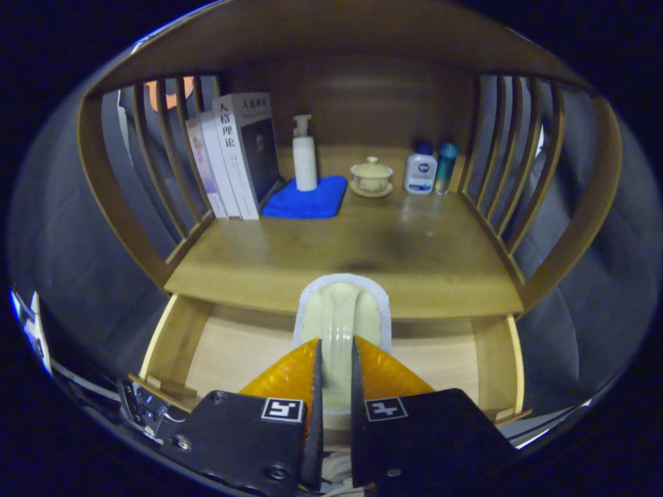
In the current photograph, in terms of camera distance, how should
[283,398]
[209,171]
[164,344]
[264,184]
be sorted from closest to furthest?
[283,398] < [164,344] < [209,171] < [264,184]

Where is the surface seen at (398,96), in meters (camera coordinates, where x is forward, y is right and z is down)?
(0.317, 0.128, -0.344)

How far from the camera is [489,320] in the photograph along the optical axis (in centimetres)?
26.0

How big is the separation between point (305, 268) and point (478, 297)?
236 mm

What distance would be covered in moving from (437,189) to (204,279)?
0.496m

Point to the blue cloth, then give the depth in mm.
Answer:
[305,200], 396 mm

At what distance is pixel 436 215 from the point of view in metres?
0.380

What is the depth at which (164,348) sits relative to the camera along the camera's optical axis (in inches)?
8.81

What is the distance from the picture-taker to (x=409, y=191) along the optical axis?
1.450ft

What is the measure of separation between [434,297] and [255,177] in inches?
14.07

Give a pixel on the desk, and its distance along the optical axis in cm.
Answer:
(340, 261), 30.1 cm

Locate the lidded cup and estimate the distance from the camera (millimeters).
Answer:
(372, 176), 385 millimeters

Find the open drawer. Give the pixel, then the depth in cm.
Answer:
[222,353], 30.3 cm

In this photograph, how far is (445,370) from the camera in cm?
25.9

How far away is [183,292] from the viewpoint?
10.48 inches

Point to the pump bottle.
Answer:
(303,155)

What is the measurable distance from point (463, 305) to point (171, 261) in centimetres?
42.9

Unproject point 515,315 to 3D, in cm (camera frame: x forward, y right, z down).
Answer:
(21.7, 25.9, 10.7)

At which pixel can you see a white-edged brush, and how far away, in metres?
(342,314), 0.141 metres

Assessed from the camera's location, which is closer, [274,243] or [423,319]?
[423,319]

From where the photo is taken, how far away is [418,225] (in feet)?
1.174

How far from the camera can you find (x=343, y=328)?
0.132 metres

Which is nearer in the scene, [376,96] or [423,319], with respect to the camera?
[423,319]
